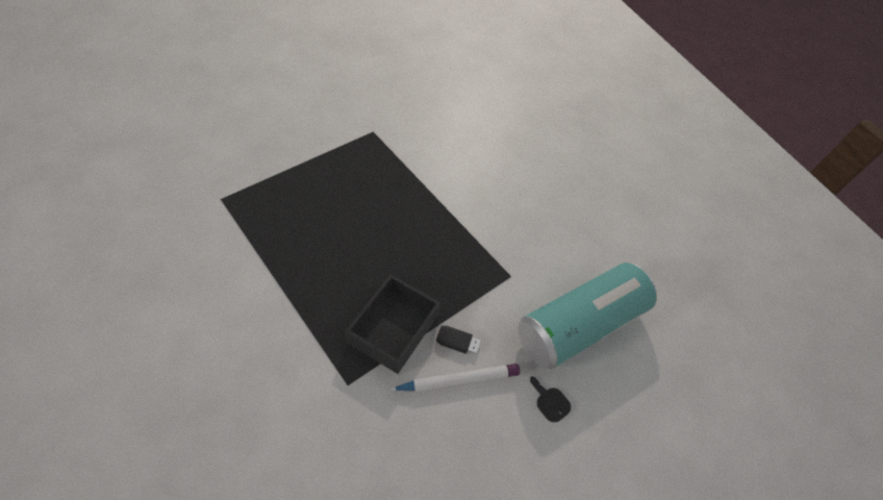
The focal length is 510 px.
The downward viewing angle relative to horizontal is 55°.
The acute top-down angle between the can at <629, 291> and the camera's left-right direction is 31°.
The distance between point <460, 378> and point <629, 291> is 178 mm.
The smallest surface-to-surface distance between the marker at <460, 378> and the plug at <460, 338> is 16 mm.
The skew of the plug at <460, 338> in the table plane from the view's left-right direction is 19°.
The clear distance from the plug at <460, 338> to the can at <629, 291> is 36 mm.
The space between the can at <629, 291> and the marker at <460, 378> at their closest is 15 mm.
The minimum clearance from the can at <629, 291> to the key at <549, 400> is 11 mm.
